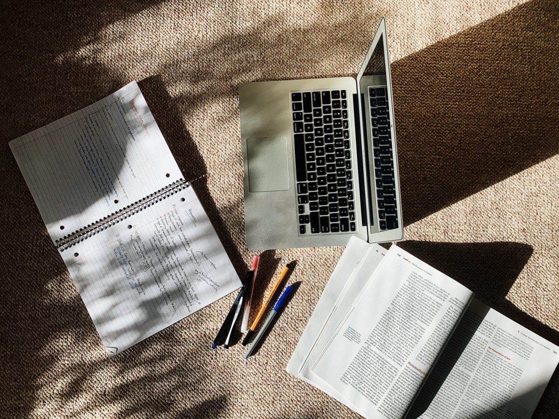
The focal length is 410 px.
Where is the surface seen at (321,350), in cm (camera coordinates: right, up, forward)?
(8, -28, 83)

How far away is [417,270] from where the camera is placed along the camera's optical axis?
808mm

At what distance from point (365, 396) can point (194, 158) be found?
0.59m

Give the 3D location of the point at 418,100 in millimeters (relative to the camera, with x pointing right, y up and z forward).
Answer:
(298, 233, 884)

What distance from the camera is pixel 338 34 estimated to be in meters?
0.90

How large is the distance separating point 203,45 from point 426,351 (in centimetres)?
78

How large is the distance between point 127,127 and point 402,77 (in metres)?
0.60

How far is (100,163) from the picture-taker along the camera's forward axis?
0.88 m

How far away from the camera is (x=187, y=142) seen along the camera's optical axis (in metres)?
0.89

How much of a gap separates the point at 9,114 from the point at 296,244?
2.23ft

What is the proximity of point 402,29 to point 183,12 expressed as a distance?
0.48 metres

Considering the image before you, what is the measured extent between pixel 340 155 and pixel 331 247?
19 cm

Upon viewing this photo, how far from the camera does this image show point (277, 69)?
35.5 inches

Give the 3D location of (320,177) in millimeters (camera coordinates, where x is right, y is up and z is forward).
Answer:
(85, 67, 854)

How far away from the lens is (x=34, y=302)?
87 centimetres

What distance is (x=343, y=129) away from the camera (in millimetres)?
859

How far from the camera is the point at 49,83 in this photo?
2.94 ft

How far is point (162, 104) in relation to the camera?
90 centimetres
